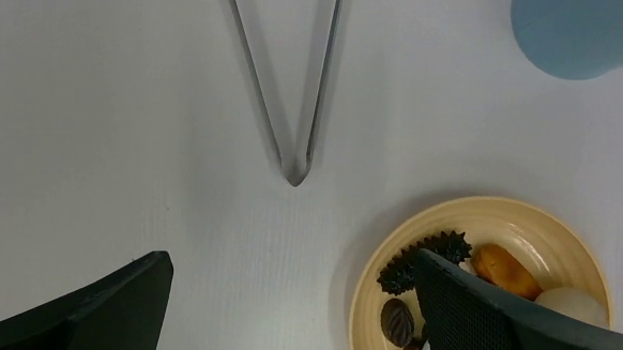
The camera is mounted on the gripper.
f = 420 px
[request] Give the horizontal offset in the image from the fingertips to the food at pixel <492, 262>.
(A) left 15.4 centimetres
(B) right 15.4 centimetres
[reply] (B)
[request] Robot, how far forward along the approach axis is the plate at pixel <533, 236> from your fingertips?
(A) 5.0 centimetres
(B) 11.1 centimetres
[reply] (B)
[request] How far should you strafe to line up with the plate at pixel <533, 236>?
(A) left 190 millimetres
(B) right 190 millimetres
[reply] (B)
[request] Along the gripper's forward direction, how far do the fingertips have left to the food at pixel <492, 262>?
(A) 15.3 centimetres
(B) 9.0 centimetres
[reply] (B)
